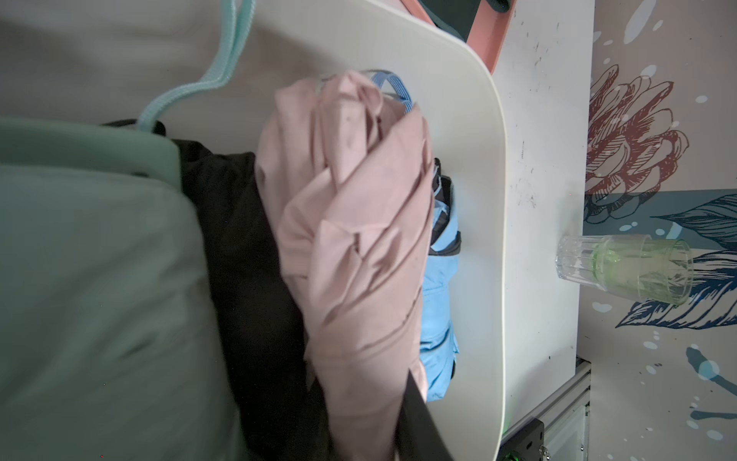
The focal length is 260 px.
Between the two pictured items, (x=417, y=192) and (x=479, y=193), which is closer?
(x=417, y=192)

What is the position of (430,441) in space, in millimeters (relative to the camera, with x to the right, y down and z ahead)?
(15, 47, 60)

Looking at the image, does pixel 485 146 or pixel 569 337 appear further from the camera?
pixel 569 337

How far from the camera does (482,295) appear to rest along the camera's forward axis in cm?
17.7

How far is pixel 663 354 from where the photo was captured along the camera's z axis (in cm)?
42.2

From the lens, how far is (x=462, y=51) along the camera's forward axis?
137mm

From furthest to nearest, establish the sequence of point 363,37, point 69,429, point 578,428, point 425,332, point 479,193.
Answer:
point 578,428 → point 479,193 → point 425,332 → point 363,37 → point 69,429

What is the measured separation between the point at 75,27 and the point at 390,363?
177 millimetres

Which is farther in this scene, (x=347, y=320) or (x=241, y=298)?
(x=241, y=298)

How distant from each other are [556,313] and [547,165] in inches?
8.49

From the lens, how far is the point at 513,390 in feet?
1.118

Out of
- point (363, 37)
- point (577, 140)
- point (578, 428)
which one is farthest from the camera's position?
point (578, 428)

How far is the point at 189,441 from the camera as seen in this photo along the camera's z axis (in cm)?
5.8

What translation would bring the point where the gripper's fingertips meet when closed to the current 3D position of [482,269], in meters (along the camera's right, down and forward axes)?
(0.081, -0.022, 0.082)

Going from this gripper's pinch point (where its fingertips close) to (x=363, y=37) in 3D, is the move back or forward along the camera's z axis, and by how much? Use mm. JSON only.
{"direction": "forward", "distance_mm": 27}

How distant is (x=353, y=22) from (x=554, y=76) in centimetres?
39.4

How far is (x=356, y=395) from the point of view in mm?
67

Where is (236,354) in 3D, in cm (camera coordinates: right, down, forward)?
(-4.4, 4.2, 9.0)

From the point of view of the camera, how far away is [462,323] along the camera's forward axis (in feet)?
0.624

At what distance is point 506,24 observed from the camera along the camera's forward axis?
271mm

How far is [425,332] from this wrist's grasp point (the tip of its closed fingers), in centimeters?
6.7

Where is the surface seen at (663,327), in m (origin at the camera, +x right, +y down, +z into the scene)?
(0.491, 0.158, 0.423)

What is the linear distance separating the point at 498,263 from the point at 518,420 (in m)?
0.316

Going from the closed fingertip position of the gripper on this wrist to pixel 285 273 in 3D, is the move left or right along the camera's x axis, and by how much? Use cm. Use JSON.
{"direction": "left", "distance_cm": 2.1}

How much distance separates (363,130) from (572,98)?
501 mm

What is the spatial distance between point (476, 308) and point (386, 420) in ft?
0.443

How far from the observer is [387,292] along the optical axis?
0.221 ft
